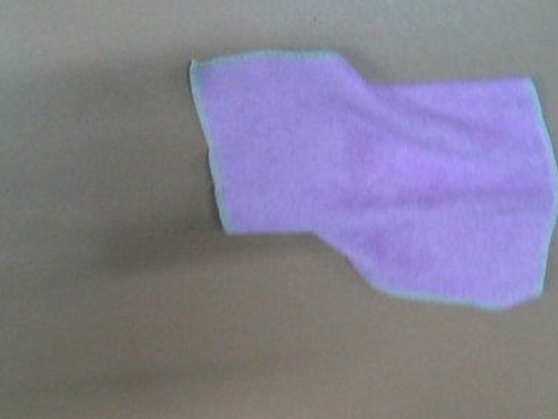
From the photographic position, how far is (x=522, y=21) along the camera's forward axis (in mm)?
364

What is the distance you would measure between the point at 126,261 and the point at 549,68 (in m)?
0.323

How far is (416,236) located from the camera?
0.407 m

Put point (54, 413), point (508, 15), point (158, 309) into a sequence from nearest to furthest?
point (508, 15)
point (158, 309)
point (54, 413)

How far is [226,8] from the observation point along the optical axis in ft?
1.197

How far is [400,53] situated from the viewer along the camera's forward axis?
37.2 centimetres

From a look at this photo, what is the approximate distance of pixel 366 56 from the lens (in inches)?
14.68

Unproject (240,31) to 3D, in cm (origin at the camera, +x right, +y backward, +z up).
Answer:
(-2.4, -36.9, 11.4)

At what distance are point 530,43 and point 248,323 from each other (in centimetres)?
27.9

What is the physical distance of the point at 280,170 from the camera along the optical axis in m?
0.393

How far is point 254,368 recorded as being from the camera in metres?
0.446

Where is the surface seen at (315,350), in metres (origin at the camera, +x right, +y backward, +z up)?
(0.029, -0.441, -0.111)

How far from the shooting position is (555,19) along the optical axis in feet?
1.192

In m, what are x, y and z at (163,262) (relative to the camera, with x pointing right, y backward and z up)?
(-0.085, -0.419, -0.040)

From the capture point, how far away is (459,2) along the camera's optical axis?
0.361m

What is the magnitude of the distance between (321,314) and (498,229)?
144 mm

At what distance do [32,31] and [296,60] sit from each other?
171 millimetres

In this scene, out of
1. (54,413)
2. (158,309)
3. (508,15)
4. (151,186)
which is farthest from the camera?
(54,413)

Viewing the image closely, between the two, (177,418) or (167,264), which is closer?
(167,264)

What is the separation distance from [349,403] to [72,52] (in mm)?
334

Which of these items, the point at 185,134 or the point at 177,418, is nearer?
the point at 185,134

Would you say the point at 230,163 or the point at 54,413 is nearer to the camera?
the point at 230,163

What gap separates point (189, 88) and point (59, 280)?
0.175m
